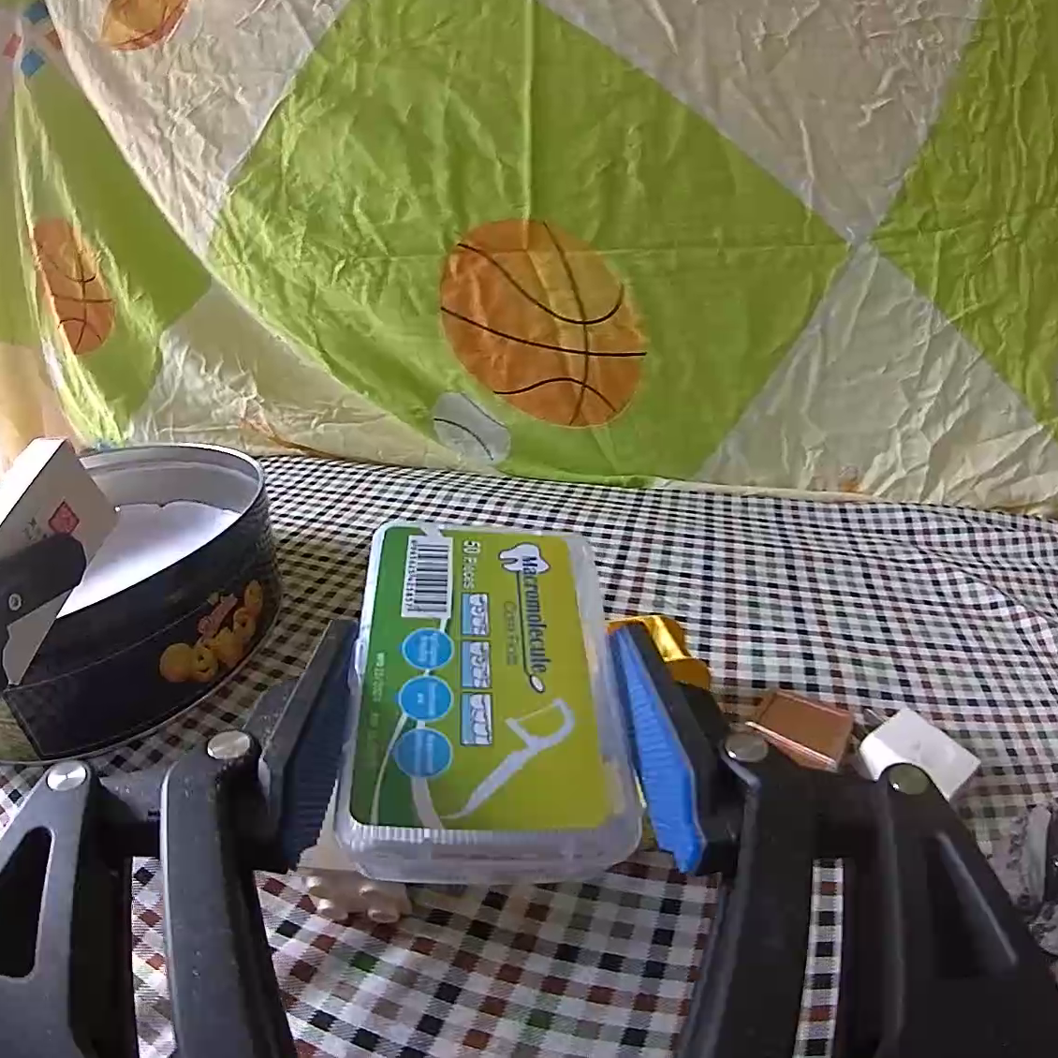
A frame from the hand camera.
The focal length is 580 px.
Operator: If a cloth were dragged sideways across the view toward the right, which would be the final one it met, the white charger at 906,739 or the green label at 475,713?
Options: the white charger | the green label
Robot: the white charger
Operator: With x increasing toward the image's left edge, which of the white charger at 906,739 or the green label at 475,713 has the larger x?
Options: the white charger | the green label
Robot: the green label
